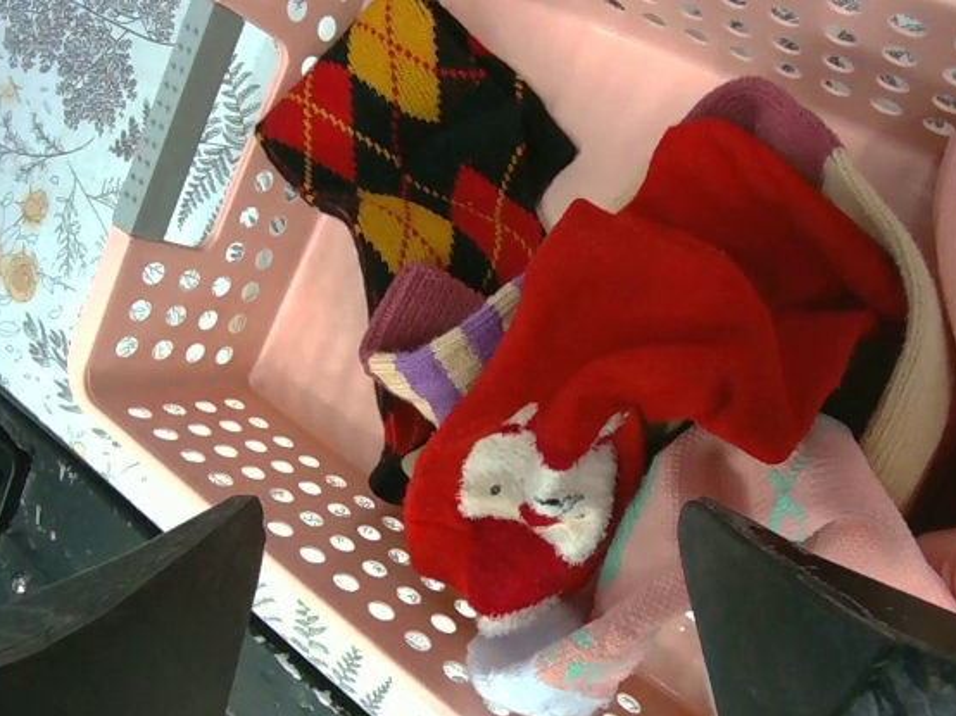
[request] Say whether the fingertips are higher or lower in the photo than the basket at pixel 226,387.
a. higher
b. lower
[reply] b.
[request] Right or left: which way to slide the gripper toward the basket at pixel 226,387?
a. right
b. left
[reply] b.
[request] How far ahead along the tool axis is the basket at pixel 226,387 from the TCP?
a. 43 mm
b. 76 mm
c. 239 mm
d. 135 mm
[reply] d.
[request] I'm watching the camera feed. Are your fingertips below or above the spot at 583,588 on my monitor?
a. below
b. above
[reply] b.
